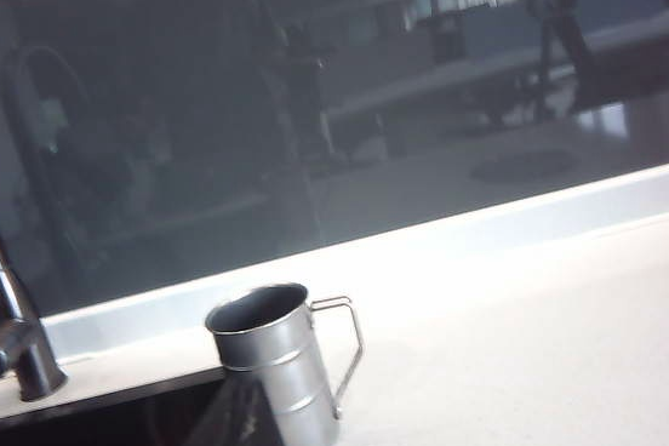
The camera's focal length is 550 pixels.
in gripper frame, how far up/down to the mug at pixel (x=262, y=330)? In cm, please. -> 17.9 down
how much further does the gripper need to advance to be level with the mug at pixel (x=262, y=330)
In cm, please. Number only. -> 19.1
